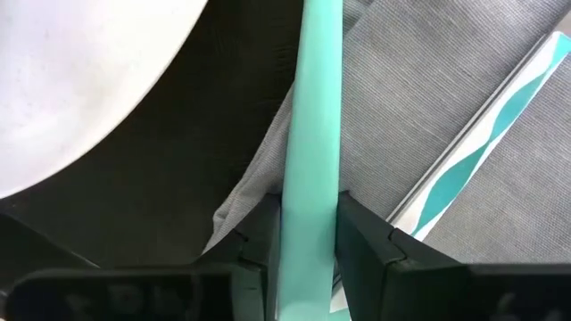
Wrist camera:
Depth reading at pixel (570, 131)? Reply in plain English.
Pixel (570, 131) sits about 9.3 cm away.
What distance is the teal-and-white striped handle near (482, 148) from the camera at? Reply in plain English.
It's about 9.6 cm away.
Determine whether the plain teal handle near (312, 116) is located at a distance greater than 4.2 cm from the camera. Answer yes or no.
Yes
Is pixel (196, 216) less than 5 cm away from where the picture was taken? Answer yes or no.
No
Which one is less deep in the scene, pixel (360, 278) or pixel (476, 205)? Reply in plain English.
The closer one is pixel (360, 278).
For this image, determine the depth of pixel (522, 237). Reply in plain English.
Depth: 10.4 cm.
